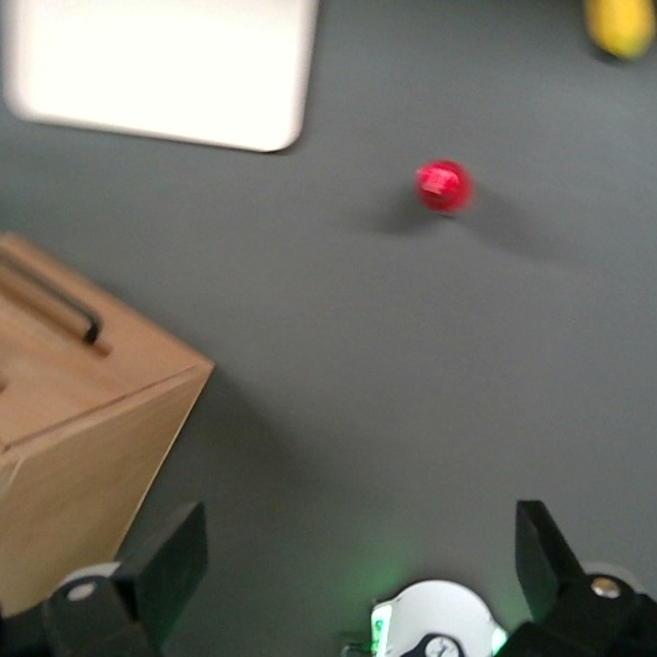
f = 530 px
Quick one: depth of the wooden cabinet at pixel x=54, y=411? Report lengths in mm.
That's 465 mm.

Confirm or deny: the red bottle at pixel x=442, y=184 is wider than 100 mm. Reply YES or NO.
NO

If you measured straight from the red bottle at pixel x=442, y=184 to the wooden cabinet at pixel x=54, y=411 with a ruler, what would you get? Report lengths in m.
Roughly 0.430 m in a straight line.

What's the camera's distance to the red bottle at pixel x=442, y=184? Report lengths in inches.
Maybe 21.9 in.

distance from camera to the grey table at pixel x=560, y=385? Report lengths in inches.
Depth: 25.4 in.

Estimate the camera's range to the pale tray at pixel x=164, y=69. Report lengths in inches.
That's 25.3 in.

